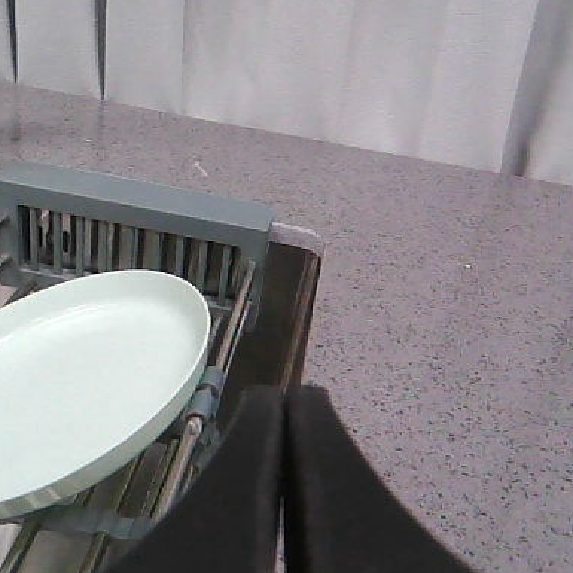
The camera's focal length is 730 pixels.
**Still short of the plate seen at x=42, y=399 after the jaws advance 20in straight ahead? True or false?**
False.

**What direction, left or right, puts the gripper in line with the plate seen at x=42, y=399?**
left

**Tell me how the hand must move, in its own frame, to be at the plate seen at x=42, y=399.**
Left: 5.3in, down: 5.9in and forward: 9.9in.

